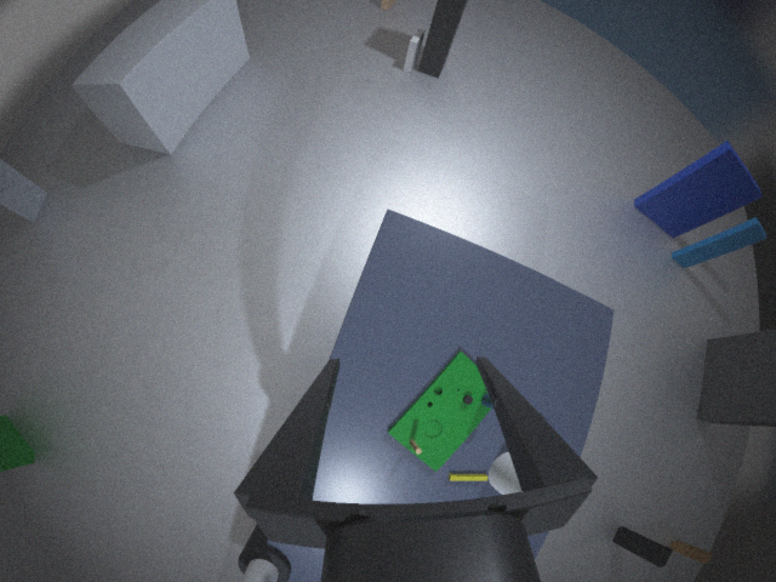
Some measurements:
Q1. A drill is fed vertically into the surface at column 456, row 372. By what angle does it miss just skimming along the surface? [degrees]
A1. 90

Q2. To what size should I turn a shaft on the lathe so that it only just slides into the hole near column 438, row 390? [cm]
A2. 1.4

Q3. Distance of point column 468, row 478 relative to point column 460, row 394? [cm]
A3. 14.2

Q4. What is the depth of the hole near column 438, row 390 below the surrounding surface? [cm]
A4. 0.8

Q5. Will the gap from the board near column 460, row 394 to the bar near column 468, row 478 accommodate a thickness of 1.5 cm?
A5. Yes.

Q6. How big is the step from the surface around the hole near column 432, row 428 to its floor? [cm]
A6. 0.3

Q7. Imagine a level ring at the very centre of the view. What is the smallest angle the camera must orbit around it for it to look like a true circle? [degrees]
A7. 14

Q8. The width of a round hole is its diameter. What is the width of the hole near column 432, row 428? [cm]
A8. 2.9

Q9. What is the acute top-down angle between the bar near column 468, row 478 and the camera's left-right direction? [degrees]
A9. 9

